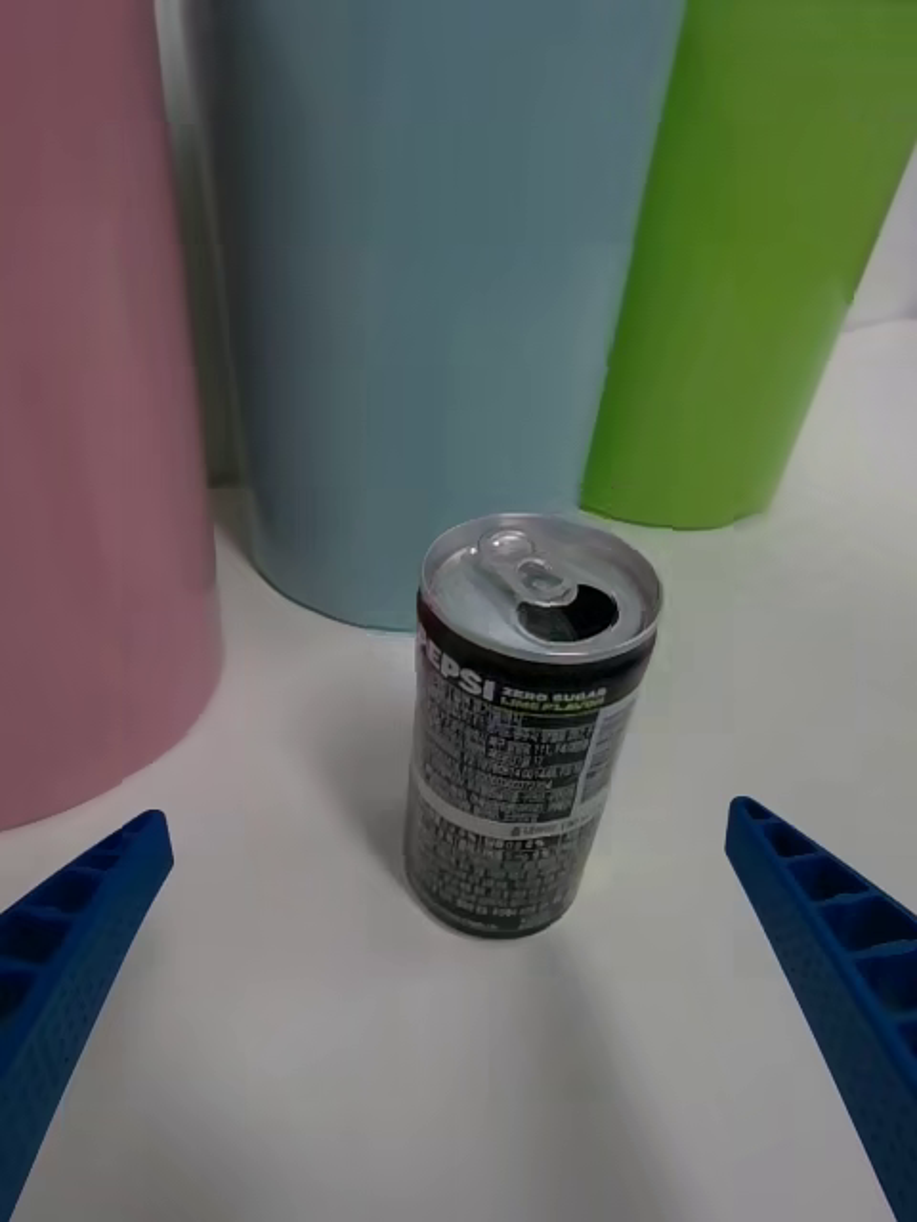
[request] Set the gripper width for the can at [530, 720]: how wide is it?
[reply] around 1.9 in
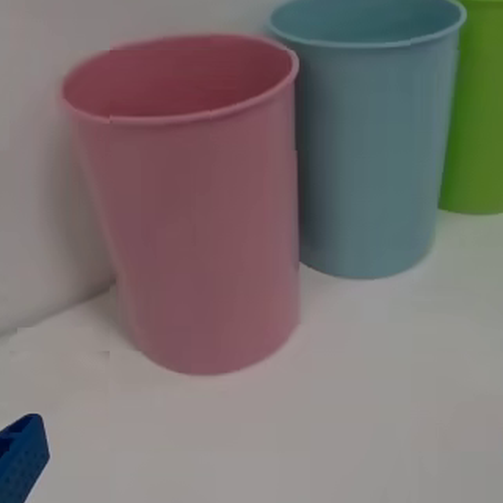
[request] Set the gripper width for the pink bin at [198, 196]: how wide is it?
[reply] around 5.7 in
